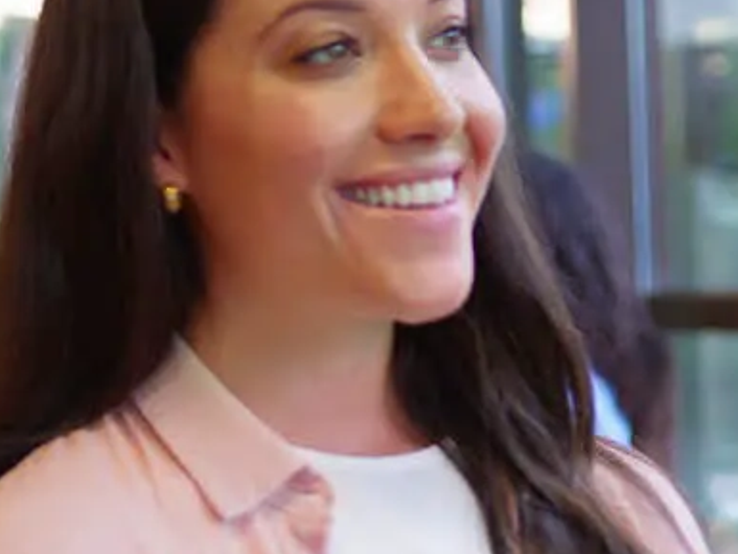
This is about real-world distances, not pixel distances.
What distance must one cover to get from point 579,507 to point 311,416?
0.17 metres

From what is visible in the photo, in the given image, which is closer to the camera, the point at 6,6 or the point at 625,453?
the point at 625,453

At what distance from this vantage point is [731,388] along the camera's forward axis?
15.8 ft

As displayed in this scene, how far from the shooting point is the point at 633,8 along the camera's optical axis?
5.24 m

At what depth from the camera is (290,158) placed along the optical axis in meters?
1.38

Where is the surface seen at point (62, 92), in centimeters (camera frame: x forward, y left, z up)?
(139, 17, 10)

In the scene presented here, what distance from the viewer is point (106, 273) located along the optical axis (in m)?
1.41

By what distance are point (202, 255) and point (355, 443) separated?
0.14m

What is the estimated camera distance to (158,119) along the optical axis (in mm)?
1397

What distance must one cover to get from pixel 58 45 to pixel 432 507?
0.34 m

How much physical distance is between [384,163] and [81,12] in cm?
18

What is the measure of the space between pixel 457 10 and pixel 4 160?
0.27 m

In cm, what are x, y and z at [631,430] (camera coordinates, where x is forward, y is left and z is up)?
(353, -37, -22)

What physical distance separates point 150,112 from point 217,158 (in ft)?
0.16

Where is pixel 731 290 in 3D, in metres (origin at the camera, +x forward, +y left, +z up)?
(4.65, -0.68, -0.02)

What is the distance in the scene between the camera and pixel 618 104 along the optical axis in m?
5.27

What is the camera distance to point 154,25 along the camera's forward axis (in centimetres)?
140

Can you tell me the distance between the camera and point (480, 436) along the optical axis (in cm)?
151

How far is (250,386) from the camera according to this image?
1451 millimetres

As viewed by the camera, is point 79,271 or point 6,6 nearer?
point 79,271
